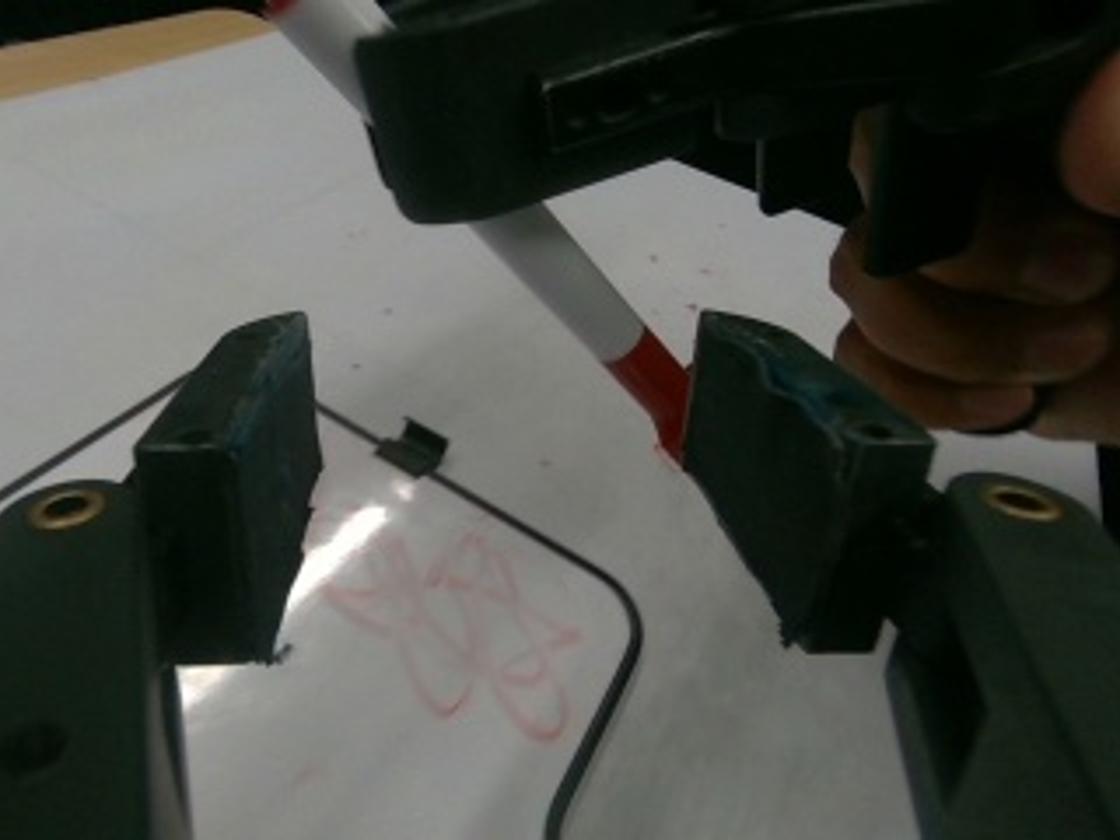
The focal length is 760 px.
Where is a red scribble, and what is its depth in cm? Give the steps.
Location: (474, 638)
Edge pixels: (376, 542), (561, 727)
Size in pixels = √((561 − 376)² + (727 − 542)²) = 262 px
True size ≈ 6.8 cm
Depth = focal length × true size ÷ size in pixels = 760 × 6.8 ÷ 262 = 19.7 cm
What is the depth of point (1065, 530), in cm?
7.0
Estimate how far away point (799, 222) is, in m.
0.42
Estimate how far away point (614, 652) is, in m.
0.20
